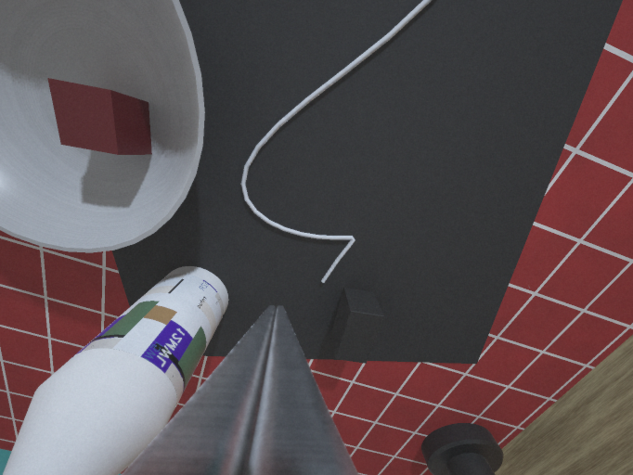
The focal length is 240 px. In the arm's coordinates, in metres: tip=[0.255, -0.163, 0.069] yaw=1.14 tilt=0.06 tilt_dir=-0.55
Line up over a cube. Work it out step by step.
Cube: at (100, 119)
Where the gripper would land: (292, 233)
Error right in the picture ~ -0.111 m
Error up in the picture ~ 0.079 m
Picture right, in the arm's axes = (cos(yaw), sin(yaw)) = (cos(1.14), sin(1.14)) = (0.418, 0.909)
Picture up, in the arm's axes = (-sin(yaw), cos(yaw)) = (-0.909, 0.418)
Move = error right * picture right + error up * picture up = -0.111 * (0.418, 0.909) + 0.079 * (-0.909, 0.418) = (-0.118, -0.068) m
Target = tip + move = (0.255, -0.163) + (-0.118, -0.068) = (0.137, -0.231) m
Length of the move = sqrt((-0.118)**2 + (-0.068)**2) = 0.136 m
Lined up to begin with (within 0.02 m)? 0.136 >= 0.02, so no
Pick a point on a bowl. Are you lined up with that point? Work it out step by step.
Bowl: at (24, 131)
Where the gripper would land: (292, 233)
Error right in the picture ~ -0.193 m
Error up in the picture ~ 0.073 m
Picture right, in the arm's axes = (cos(yaw), sin(yaw)) = (cos(1.14), sin(1.14)) = (0.418, 0.909)
Picture up, in the arm's axes = (-sin(yaw), cos(yaw)) = (-0.909, 0.418)
Move = error right * picture right + error up * picture up = -0.193 * (0.418, 0.909) + 0.073 * (-0.909, 0.418) = (-0.147, -0.145) m
Target = tip + move = (0.255, -0.163) + (-0.147, -0.145) = (0.108, -0.308) m
Length of the move = sqrt((-0.147)**2 + (-0.145)**2) = 0.206 m
Lined up (within 0.02 m)? 0.206 >= 0.02, so no
